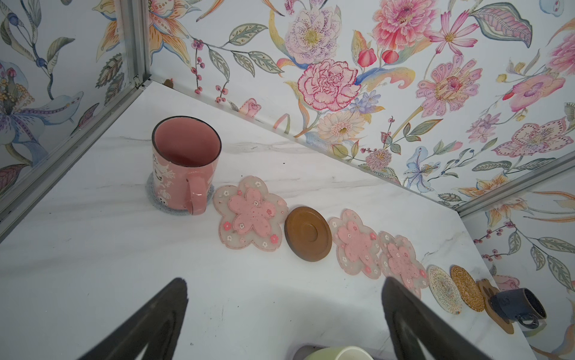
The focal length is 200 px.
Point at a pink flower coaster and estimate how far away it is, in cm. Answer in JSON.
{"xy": [252, 210], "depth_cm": 40.1}
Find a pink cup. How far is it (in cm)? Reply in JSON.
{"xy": [186, 141], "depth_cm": 31.7}
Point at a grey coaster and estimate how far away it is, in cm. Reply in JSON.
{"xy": [156, 203], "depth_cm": 33.3}
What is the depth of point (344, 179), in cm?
59.2
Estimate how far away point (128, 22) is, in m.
0.42
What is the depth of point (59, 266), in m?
0.25
